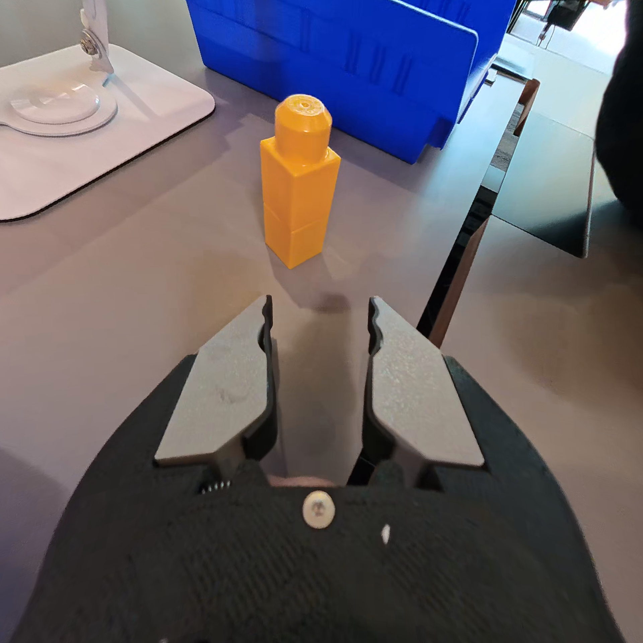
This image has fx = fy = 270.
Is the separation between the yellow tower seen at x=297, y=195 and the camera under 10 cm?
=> no
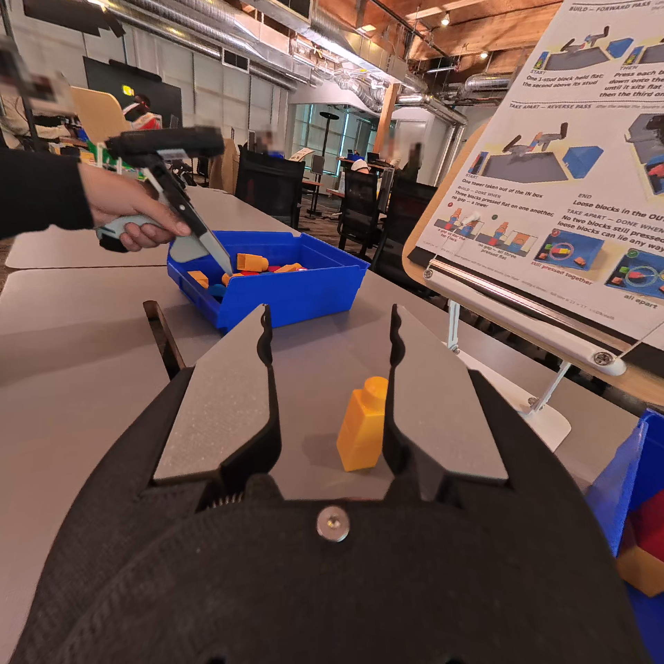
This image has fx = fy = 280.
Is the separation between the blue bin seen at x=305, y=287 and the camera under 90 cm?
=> yes
